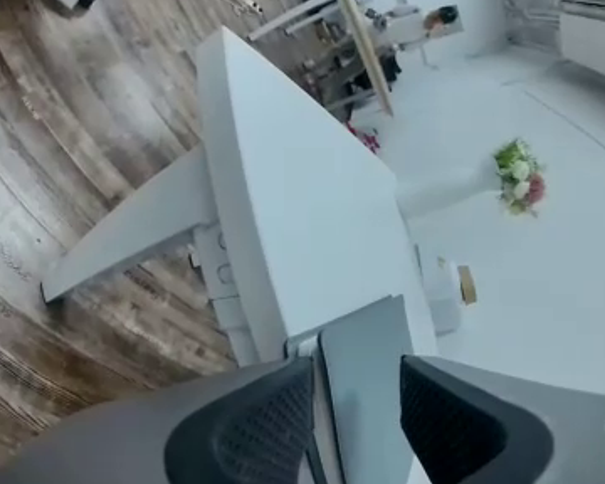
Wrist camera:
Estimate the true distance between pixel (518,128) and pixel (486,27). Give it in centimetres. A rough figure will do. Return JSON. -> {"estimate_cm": 333}
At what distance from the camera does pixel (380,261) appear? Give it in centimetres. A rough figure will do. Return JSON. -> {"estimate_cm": 30}
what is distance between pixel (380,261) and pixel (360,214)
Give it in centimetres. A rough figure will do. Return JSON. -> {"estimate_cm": 7}
